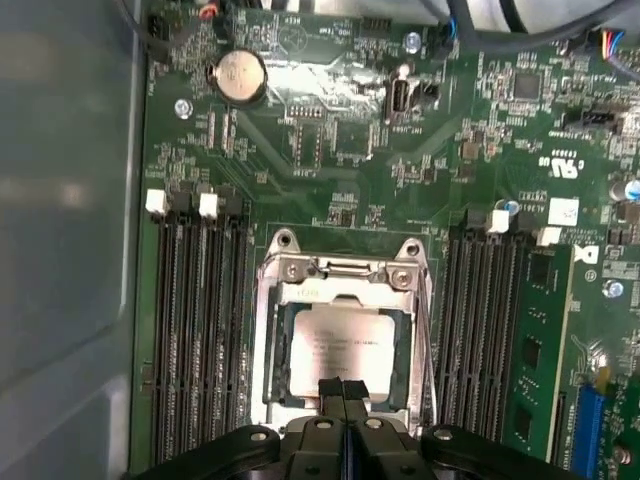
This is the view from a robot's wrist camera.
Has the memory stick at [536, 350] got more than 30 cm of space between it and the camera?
nope
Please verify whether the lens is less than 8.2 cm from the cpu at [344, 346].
nope
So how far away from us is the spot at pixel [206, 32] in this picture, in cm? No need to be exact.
The camera is 17 cm from the spot at pixel [206, 32].
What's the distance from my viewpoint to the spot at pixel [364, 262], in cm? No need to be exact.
Approximately 17 cm.
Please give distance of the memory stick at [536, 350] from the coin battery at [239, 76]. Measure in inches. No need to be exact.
About 6 in apart.
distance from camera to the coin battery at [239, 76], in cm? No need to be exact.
Depth: 16 cm.
